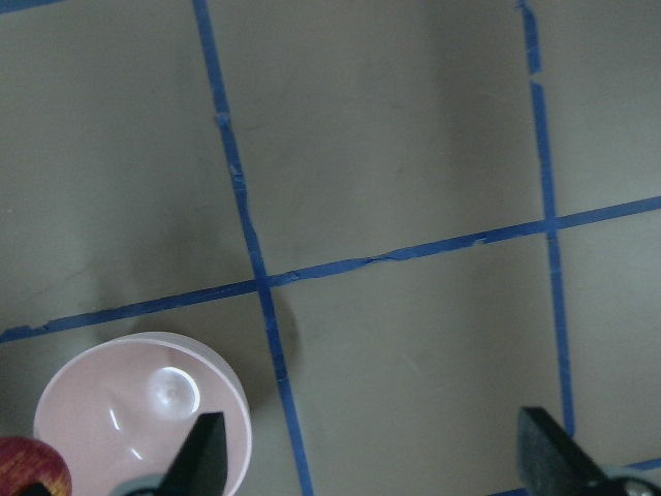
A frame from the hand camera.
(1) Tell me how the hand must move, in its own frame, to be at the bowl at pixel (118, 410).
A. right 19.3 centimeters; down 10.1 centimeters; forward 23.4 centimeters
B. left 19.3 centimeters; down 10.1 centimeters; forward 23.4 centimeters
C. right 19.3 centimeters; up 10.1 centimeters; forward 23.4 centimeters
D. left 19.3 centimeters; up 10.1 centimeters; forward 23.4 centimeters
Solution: B
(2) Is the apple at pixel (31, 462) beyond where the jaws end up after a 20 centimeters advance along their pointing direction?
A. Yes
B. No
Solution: B
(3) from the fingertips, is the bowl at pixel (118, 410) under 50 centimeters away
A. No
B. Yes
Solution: B
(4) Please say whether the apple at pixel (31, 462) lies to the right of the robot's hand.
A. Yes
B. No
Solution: B
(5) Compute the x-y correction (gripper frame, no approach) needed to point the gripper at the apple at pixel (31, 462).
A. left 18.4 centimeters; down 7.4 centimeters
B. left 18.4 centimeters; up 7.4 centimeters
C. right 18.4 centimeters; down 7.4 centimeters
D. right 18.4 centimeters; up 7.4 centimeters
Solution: A
